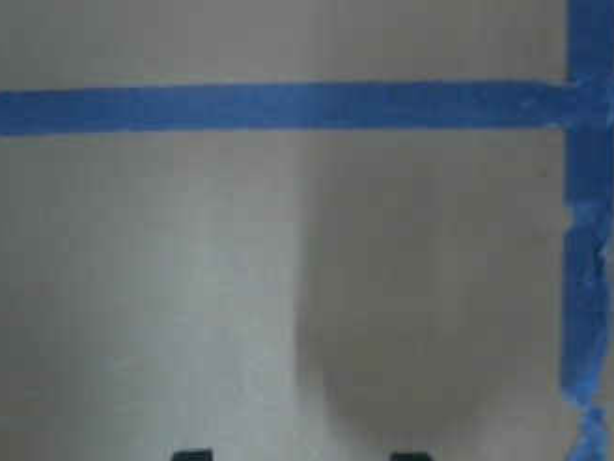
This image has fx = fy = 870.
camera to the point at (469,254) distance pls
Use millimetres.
184 mm
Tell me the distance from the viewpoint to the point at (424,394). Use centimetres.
18.8 cm
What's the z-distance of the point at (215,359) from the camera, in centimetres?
19.1 cm
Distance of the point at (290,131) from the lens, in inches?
7.3 in
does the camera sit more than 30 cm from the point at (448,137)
Nope
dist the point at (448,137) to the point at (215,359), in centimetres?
6.9 cm
